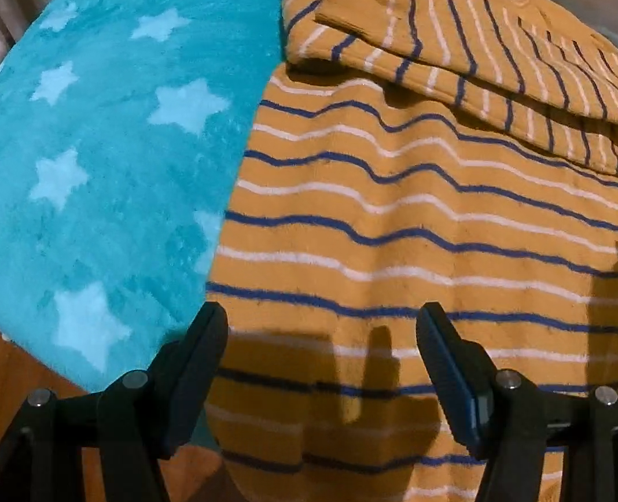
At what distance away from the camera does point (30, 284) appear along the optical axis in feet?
0.600

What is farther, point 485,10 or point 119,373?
point 485,10

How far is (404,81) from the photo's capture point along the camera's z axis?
0.668 ft

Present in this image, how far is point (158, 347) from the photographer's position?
6.97 inches

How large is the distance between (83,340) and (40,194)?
0.114m

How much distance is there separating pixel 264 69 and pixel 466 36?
0.532 ft

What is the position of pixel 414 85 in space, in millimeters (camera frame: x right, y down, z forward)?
(68, -106, 203)

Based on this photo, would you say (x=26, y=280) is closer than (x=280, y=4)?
Yes

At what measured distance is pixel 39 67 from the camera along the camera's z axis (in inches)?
9.39

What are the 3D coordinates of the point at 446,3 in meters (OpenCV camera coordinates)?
(0.118, -0.209, 0.233)

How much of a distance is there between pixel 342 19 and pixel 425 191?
5.35 inches

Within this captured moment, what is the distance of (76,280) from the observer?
18.6 cm

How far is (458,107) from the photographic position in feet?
0.684

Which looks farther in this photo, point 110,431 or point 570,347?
point 570,347

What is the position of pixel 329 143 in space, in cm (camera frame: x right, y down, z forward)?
(1.1, -6.0, 19.4)

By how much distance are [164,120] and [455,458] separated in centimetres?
27.4

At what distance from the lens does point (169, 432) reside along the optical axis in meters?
0.067

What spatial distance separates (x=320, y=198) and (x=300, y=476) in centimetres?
13.9

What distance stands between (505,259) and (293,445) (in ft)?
0.494

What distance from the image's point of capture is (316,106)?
0.219 m

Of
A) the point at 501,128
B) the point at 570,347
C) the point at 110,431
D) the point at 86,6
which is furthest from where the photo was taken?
the point at 86,6

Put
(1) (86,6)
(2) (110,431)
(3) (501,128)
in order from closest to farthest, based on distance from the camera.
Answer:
1. (2) (110,431)
2. (3) (501,128)
3. (1) (86,6)

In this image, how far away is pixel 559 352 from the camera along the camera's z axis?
0.555 ft
